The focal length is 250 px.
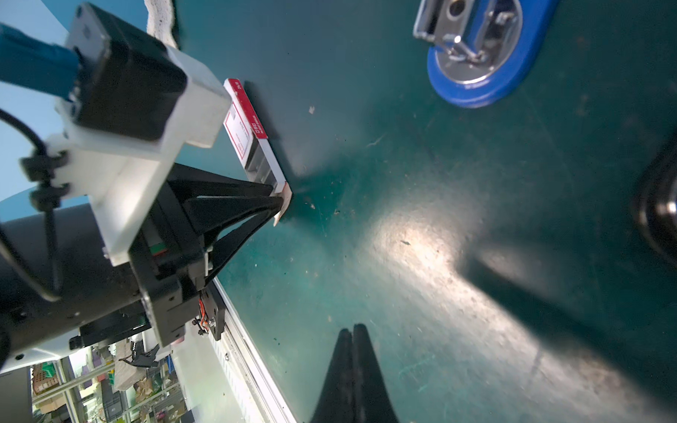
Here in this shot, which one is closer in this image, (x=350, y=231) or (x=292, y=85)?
(x=350, y=231)

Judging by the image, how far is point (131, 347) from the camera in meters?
0.749

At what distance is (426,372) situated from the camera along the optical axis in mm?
133

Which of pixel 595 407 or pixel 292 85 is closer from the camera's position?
pixel 595 407

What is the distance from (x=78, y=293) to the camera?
11.8 cm

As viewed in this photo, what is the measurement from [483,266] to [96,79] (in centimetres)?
14.6

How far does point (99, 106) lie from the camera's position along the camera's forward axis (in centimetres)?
7.8

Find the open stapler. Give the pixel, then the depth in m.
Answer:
(488, 69), 0.083 m

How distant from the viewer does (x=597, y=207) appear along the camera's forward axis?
7.5 centimetres

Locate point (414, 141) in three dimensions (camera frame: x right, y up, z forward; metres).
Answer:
(0.036, 0.032, 0.116)

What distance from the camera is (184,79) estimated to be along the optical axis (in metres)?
0.088

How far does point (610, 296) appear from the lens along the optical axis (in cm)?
7.7

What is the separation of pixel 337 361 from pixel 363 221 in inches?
3.22

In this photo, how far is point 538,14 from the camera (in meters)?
0.072

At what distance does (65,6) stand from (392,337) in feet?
2.217

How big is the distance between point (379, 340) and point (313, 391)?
108 millimetres

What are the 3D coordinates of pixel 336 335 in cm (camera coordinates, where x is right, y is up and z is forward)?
(-0.1, -8.3, 18.5)

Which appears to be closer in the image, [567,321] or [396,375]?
[567,321]
